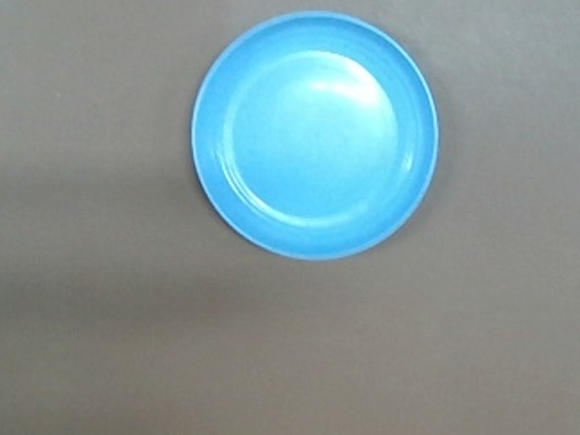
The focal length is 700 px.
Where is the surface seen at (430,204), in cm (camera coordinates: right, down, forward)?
(12.0, -1.1, 58.4)

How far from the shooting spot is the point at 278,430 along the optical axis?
0.631 metres

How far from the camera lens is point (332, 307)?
0.606 metres

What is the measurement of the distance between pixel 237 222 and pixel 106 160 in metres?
0.124

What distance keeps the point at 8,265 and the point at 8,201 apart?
0.057 meters

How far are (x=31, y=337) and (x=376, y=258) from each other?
1.031ft

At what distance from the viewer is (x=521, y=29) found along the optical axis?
553 mm

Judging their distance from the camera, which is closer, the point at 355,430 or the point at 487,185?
the point at 487,185

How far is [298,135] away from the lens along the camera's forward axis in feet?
1.887

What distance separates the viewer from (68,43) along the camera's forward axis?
577 millimetres

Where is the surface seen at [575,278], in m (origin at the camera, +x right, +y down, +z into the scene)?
(0.248, 0.053, 0.589)

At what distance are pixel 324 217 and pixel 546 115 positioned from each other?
0.668 feet

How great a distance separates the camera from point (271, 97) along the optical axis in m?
0.572

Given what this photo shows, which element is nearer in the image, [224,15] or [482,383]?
[224,15]

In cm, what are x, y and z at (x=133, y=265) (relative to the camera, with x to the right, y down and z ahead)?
(-13.5, 4.2, 60.9)

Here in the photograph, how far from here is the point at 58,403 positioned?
0.638 metres

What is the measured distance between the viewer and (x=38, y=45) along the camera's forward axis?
578 millimetres

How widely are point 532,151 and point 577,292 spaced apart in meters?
0.132

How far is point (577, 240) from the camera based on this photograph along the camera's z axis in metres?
0.583

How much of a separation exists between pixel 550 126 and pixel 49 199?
0.428 m

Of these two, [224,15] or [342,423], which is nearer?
[224,15]
